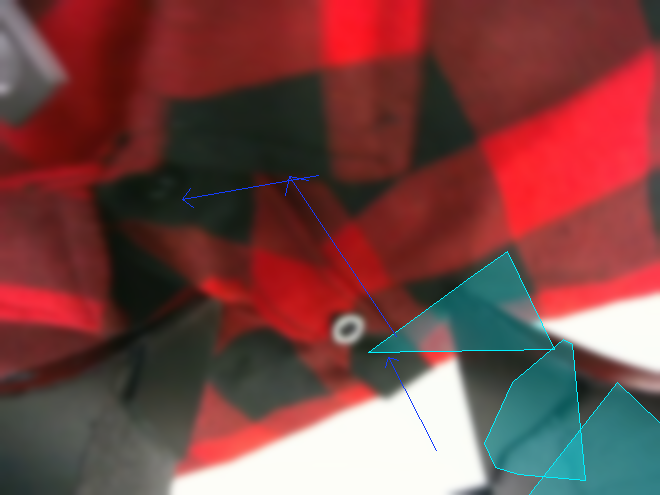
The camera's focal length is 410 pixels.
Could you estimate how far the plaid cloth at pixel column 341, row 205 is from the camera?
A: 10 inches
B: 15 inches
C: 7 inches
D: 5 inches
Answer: D
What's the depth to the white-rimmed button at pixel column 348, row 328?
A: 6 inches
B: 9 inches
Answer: A
